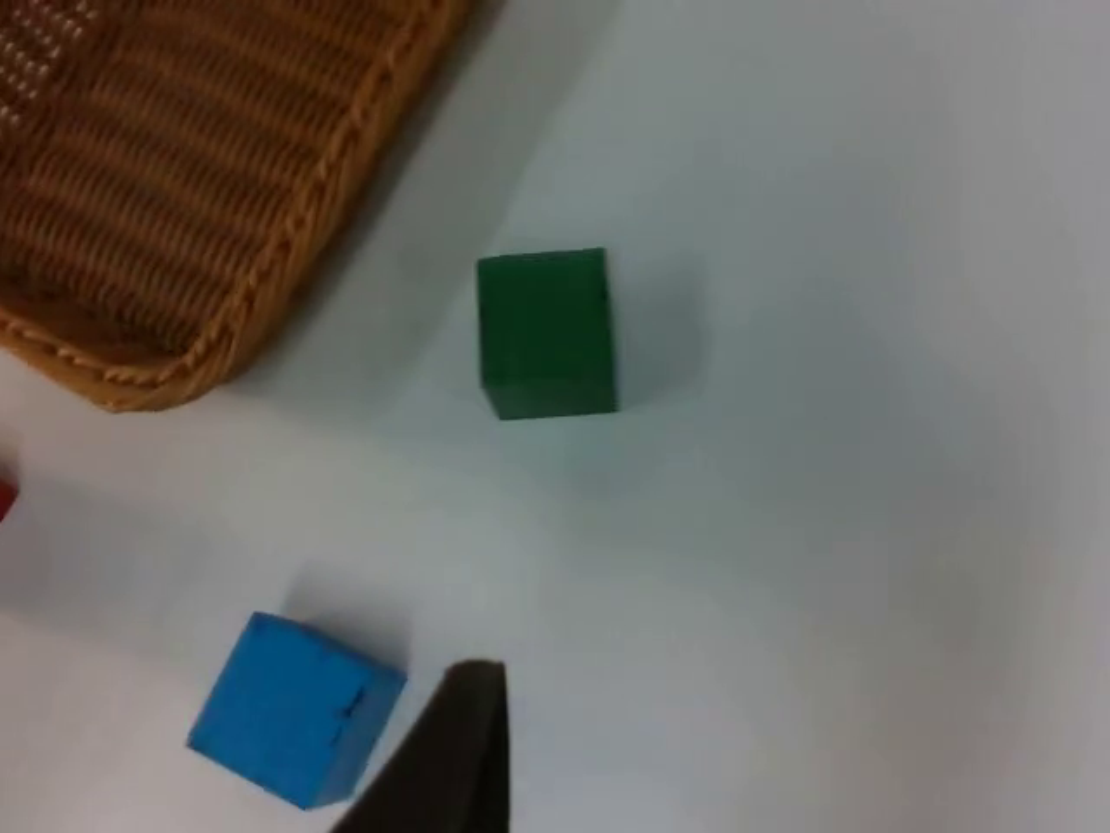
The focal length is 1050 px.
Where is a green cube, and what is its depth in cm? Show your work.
Position in the image: (547, 335)
Opposite edges: (539, 252), (551, 416)
Span in the image = sqrt((551 - 539)**2 + (416 - 252)**2) = 164 px
True span ~ 6.5 cm
Depth = focal length * true span / span in the image = 1050 * 6.5 / 164 = 41.6 cm
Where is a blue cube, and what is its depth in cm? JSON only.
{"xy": [297, 708], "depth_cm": 35.6}
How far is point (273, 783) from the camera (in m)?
0.35
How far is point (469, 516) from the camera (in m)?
0.42
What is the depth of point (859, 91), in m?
0.45
